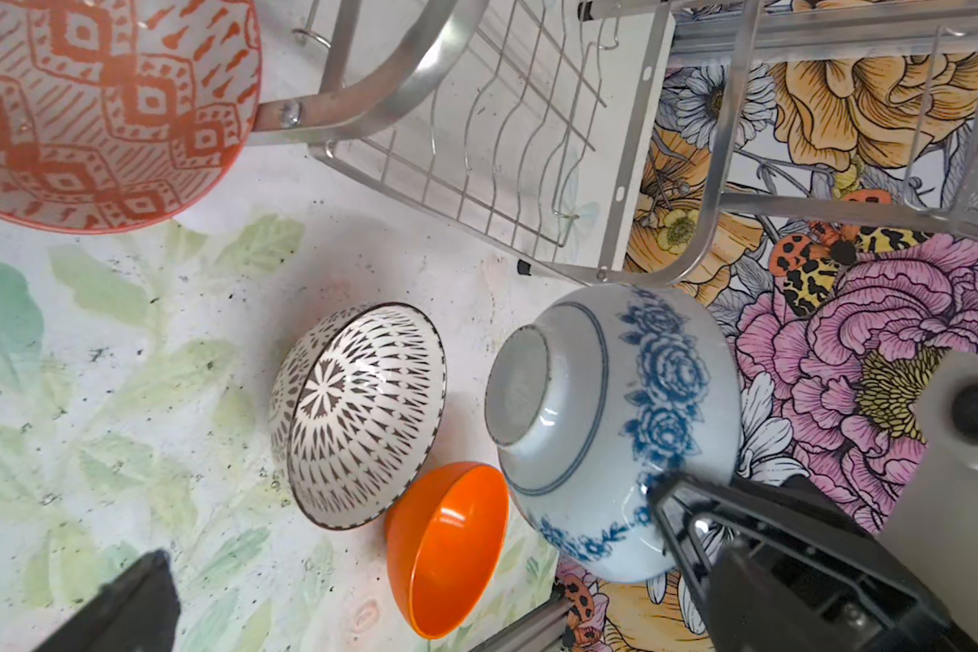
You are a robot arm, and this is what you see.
(1) Is the orange-white bowl at pixel column 25, row 20 to the left or right of the blue floral bowl at pixel column 612, row 429 in the image? Answer in JSON.
Solution: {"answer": "left"}
(2) is the orange-white bowl at pixel column 25, row 20 down or up from the blue floral bowl at pixel column 612, row 429 in the frame
Answer in JSON.
Solution: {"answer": "up"}
